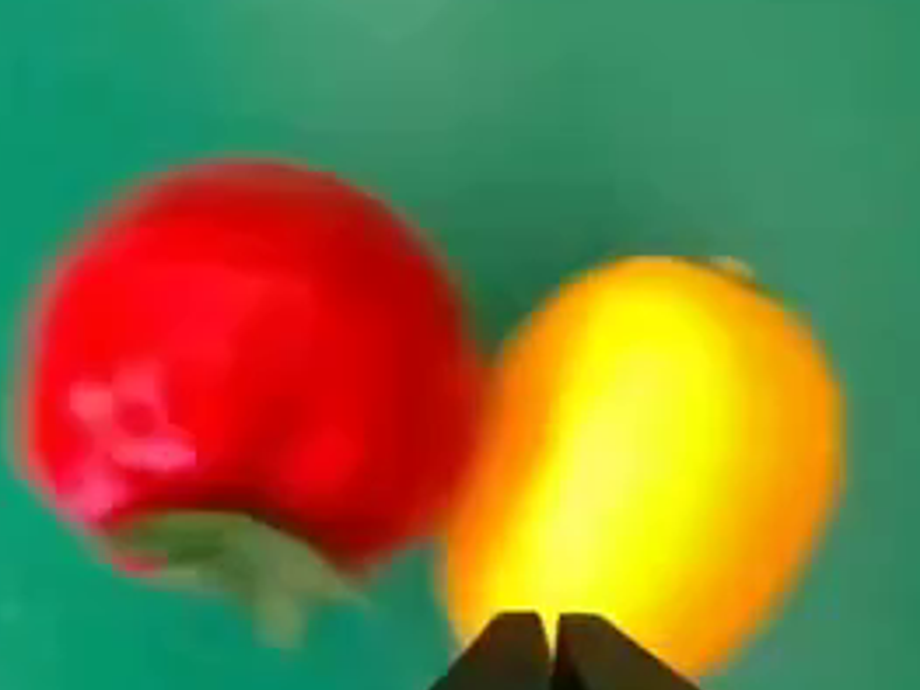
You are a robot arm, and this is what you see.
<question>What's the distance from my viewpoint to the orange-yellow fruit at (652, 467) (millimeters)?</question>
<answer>about 165 millimetres</answer>
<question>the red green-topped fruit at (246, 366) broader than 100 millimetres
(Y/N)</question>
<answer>N</answer>
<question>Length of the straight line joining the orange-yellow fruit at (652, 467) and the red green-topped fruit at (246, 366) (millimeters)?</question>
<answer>about 60 millimetres</answer>
